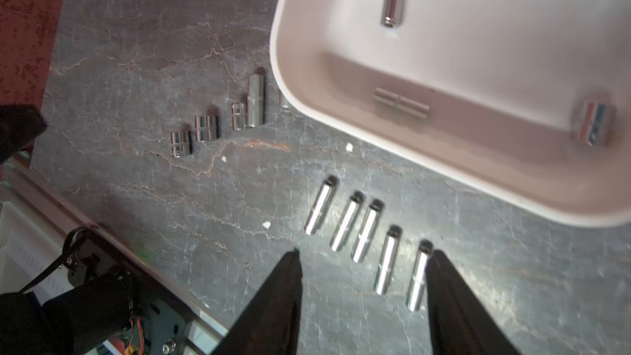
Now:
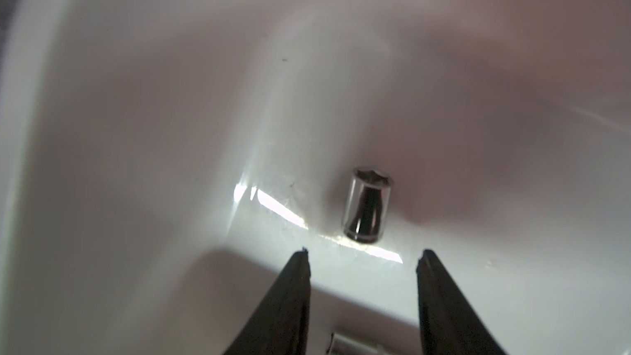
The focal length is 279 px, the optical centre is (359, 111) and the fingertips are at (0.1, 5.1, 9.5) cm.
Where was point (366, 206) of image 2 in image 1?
[391, 8]
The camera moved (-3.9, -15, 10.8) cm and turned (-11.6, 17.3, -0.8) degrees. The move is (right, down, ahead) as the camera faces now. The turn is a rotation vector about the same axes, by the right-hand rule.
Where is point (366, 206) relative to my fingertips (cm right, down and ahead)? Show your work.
Match in image 1: (391, 8)
Lens distortion: small, but non-square pixels can throw off triangulation
Depth by eye ≈ 10.7 cm
Right of the camera ≈ 0.3 cm
Down from the camera ≈ 3.4 cm
From the fingertips = (right, down, depth) - fingertips = (0.3, 3.4, 10.7) - (0.1, 5.1, 9.5) = (0.2, -1.7, 1.2) cm
Between the fingers? no
